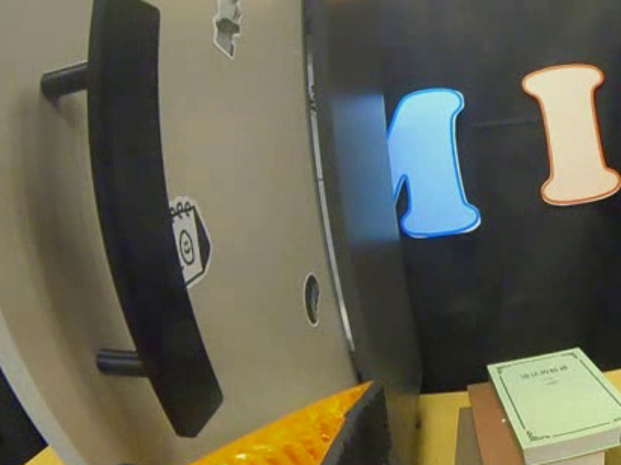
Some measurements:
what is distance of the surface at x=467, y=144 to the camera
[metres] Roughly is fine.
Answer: Its depth is about 0.78 m.
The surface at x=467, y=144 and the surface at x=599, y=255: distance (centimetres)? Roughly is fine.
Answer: About 33 cm apart.
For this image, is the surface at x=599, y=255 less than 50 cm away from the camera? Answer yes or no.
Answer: No.
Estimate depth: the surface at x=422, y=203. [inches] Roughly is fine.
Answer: Depth: 32 in.
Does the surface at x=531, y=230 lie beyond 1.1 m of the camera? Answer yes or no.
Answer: No.
